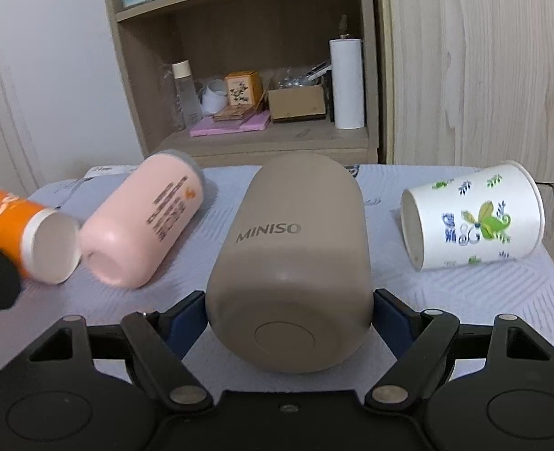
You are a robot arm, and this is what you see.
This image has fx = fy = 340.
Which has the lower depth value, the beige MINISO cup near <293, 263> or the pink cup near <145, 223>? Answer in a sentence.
Of the beige MINISO cup near <293, 263> and the pink cup near <145, 223>, the one in front from the camera's view is the beige MINISO cup.

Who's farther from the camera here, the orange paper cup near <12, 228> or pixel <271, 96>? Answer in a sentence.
Given the orange paper cup near <12, 228> and pixel <271, 96>, the farther one from the lens is pixel <271, 96>.

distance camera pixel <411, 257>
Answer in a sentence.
From the lens, pixel <411, 257> is about 21.2 cm away.

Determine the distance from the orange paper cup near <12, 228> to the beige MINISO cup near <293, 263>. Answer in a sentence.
The distance from the orange paper cup near <12, 228> to the beige MINISO cup near <293, 263> is 23.8 cm.

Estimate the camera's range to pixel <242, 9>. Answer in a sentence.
From where the picture was taken, pixel <242, 9> is about 70.9 cm away.

